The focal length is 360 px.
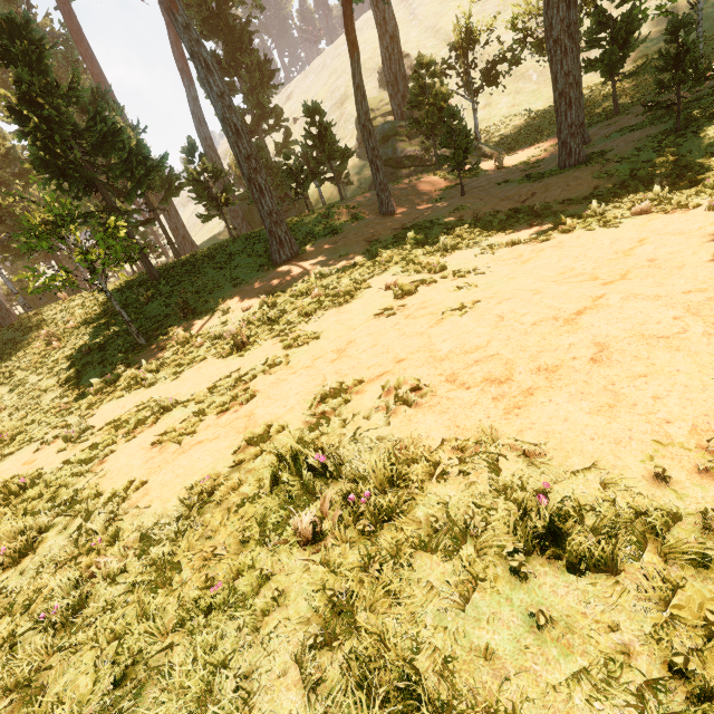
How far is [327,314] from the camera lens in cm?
970

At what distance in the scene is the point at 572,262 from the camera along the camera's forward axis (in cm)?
809

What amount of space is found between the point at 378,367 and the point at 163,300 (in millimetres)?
14199

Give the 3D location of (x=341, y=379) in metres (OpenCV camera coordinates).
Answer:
(-0.24, 0.36, 5.64)

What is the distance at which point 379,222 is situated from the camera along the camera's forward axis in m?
16.3

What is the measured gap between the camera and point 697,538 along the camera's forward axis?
6.89 feet

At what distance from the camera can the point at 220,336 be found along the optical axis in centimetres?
1136

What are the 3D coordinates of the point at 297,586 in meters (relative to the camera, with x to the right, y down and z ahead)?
(-0.44, 1.69, 2.62)

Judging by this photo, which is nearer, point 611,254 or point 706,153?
point 611,254

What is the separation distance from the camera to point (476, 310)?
624cm

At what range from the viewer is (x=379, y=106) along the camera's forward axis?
36.2m

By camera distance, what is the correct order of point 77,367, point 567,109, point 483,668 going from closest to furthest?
point 483,668, point 77,367, point 567,109

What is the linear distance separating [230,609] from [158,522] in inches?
74.4

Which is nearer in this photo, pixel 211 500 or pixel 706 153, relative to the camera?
pixel 211 500

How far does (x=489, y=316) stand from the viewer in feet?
19.2

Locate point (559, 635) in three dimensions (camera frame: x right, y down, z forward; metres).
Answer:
(1.06, 1.45, 1.86)

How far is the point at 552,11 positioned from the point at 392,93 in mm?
15802

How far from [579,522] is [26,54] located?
2297 cm

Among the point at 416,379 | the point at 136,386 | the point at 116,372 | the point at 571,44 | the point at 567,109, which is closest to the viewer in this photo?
the point at 416,379

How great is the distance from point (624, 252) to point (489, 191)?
34.3 ft

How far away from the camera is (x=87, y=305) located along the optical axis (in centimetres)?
2058

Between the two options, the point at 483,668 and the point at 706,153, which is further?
the point at 706,153

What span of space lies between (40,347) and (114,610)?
19050mm
